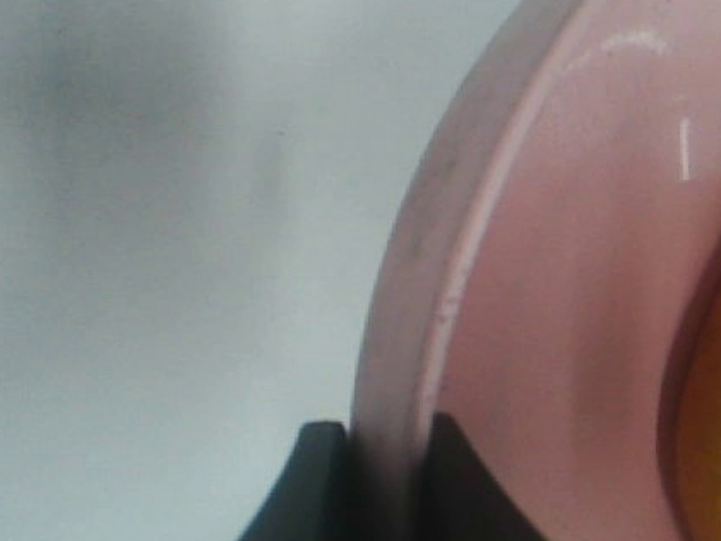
What's the 3D distance the spot at <168, 416> to the spot at <314, 178>? Answer in a sentence. From the spot at <168, 416> to the spot at <314, 178> it is 0.085 m.
How much farther away does the spot at <314, 178> sit than the spot at <530, 351>? Answer in a sentence. From the camera, the spot at <314, 178> is more distant than the spot at <530, 351> by 0.119 m.
Give the depth of the spot at <377, 156> relative to the camera. Answer in a sentence. Relative to the camera, the spot at <377, 156> sits at a depth of 0.279 m.
Camera-wise, the spot at <482, 367> or the spot at <168, 416>, which is closer? Answer in a sentence. Between the spot at <168, 416> and the spot at <482, 367>, the nearer to the camera turns out to be the spot at <482, 367>.
What's the distance from my viewpoint to the spot at <324, 2>? Answer in a sentence. Relative to the camera, the spot at <324, 2> sits at a depth of 0.260 m.
